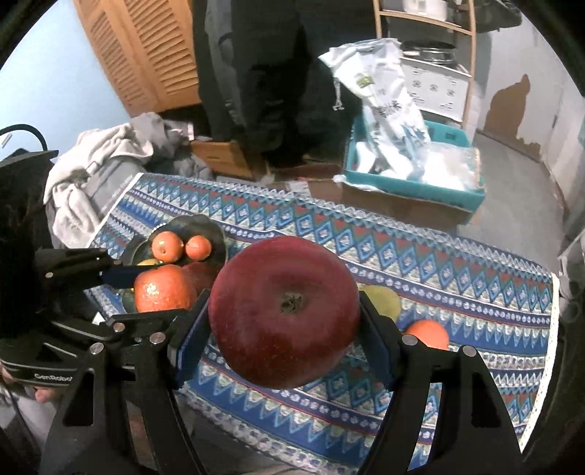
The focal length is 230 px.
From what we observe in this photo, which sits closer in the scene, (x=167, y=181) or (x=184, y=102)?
(x=167, y=181)

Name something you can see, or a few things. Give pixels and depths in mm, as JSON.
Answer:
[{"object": "plate", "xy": [216, 230], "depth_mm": 383}, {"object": "cloth", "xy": [439, 278], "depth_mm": 286}, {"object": "teal box", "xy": [412, 186], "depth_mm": 416}, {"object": "big orange", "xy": [163, 289], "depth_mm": 124}, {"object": "large red apple", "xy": [283, 311], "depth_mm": 74}, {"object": "pear", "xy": [384, 301], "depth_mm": 243}]

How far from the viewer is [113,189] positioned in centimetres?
57.0

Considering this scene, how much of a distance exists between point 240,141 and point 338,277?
0.868 m

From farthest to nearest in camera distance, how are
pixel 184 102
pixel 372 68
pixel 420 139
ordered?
pixel 184 102 > pixel 420 139 > pixel 372 68

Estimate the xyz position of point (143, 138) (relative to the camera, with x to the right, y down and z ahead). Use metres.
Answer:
(-0.516, -0.363, 0.662)

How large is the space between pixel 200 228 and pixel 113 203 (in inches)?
17.00

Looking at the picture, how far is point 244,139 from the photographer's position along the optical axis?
844mm

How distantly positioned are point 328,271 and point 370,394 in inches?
10.41

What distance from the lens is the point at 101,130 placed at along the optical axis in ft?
1.823

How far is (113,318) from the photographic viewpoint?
0.095 meters

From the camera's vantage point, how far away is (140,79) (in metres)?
0.671

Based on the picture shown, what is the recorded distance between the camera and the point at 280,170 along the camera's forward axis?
88.2 cm

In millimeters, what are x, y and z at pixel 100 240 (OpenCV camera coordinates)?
(-529, 11, 498)

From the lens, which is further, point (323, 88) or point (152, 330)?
point (323, 88)

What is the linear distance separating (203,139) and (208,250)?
31.64 inches

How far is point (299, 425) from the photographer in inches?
8.50

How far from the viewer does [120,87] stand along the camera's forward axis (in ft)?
2.472
